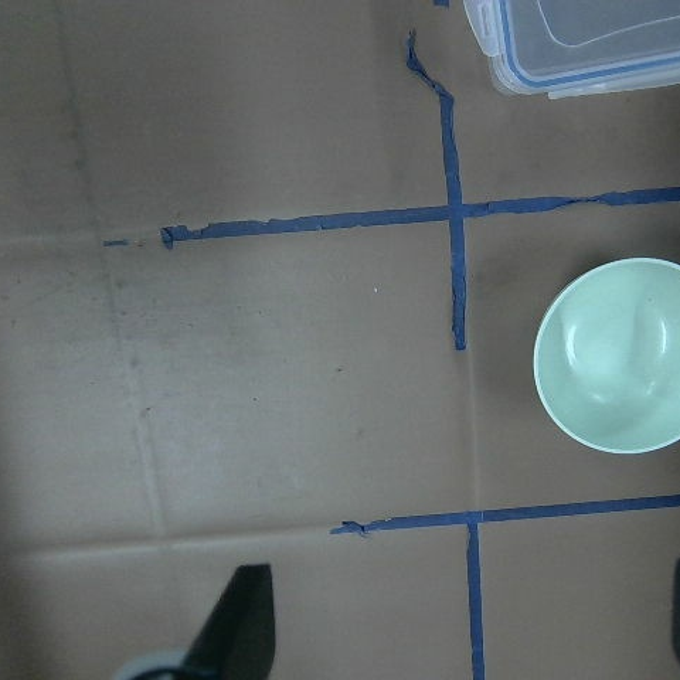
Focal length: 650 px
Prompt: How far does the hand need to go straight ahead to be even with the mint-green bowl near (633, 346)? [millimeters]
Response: 333 millimeters

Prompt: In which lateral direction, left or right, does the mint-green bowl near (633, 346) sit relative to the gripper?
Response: right

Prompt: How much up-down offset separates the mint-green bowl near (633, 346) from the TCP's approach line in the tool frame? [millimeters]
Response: 23 millimeters up

